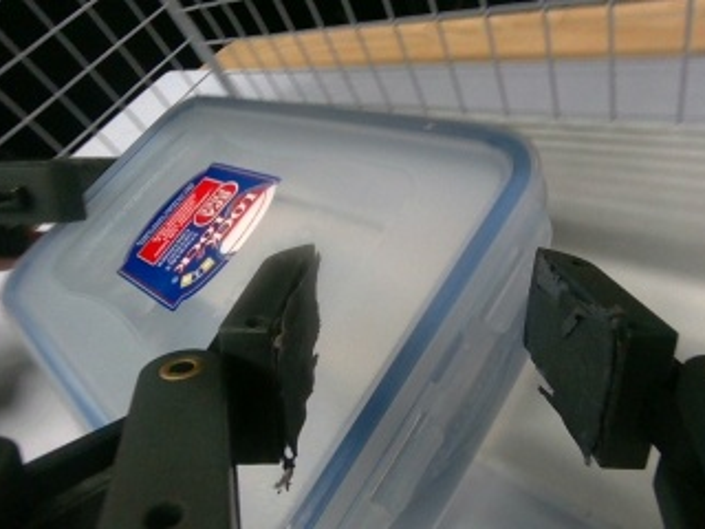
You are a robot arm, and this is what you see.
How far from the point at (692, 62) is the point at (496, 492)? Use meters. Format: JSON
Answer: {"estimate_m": 0.216}
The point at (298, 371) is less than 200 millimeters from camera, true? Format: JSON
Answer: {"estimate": true}
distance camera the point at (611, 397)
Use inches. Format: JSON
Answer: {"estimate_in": 2.8}
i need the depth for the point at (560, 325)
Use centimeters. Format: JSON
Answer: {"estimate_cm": 8.4}
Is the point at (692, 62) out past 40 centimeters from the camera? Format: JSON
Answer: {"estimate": false}
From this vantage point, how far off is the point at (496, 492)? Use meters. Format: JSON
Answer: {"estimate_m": 0.150}
